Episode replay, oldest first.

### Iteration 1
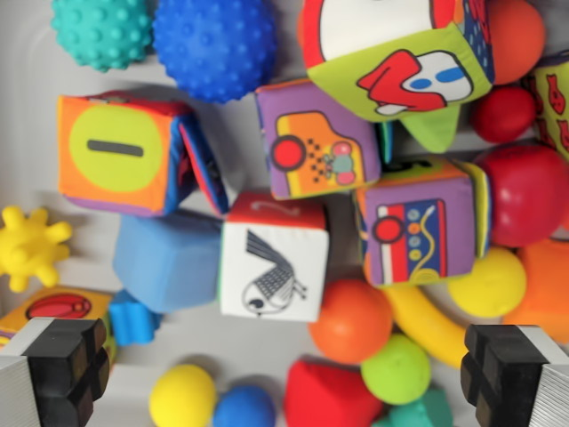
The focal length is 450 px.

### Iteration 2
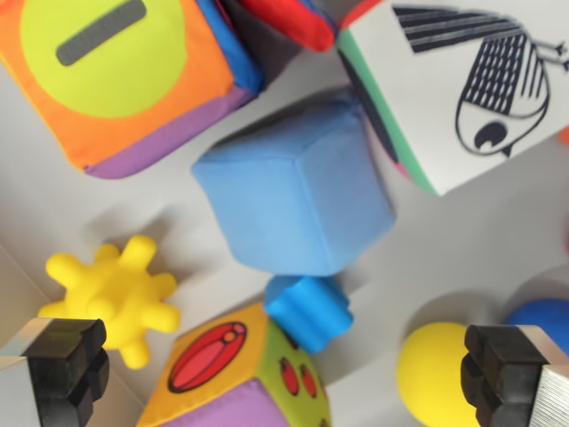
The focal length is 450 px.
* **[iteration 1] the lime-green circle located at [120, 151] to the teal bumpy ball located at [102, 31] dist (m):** 0.083
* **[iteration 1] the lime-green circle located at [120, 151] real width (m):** 0.064
